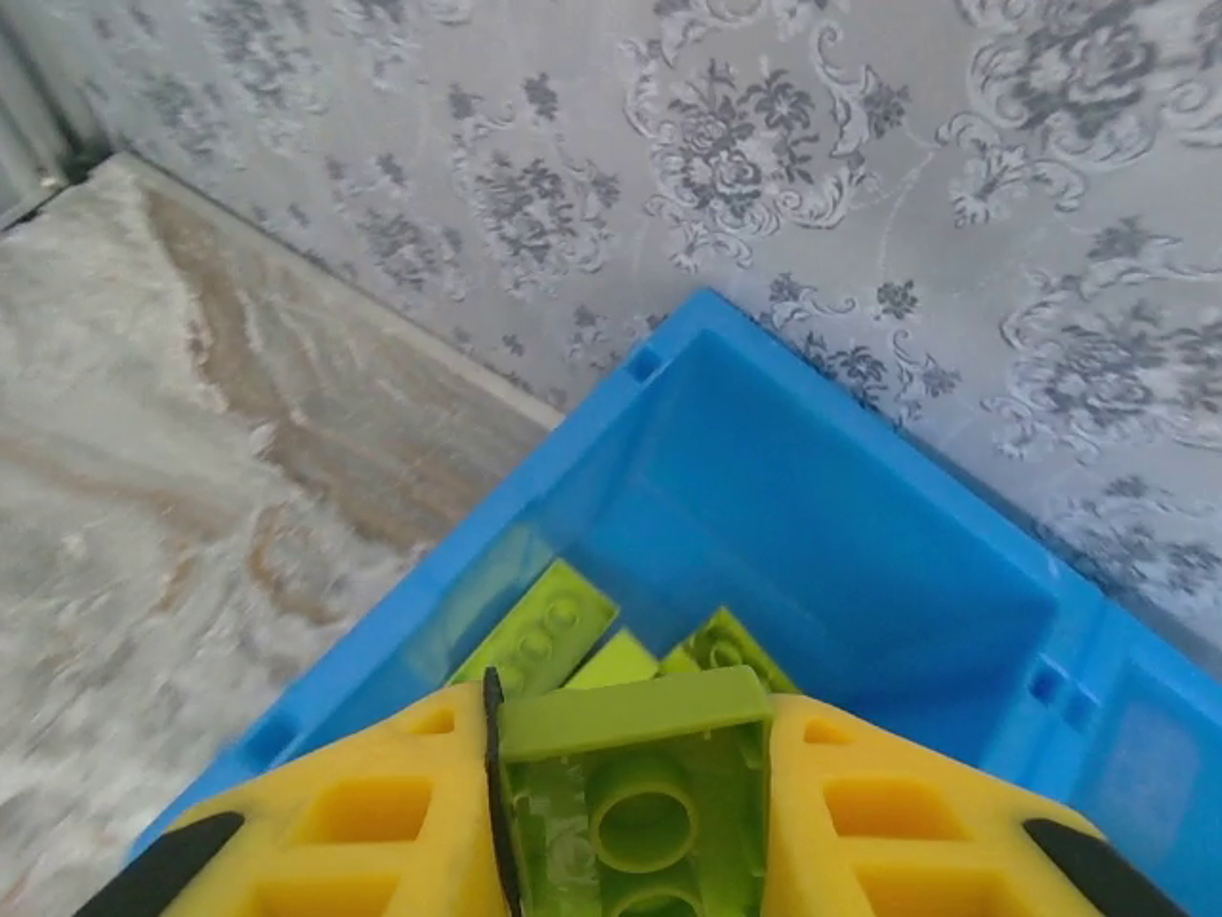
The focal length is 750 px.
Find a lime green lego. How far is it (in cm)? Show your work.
Pixel: (634, 784)
Opposite edges: (503, 791), (766, 791)
Size in pixels = 766 − 503 = 263 px
Physical size ≈ 2.4 cm
Distance from the camera = focal length × physical size ÷ size in pixels = 750 × 2.4 ÷ 263 = 6.8 cm
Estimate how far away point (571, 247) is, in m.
0.260
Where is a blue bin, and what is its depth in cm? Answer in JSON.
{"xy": [715, 478], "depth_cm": 28.2}
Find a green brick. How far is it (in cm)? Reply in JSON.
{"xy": [621, 663], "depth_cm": 26.0}
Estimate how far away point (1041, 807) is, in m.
0.064
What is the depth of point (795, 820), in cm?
6.1
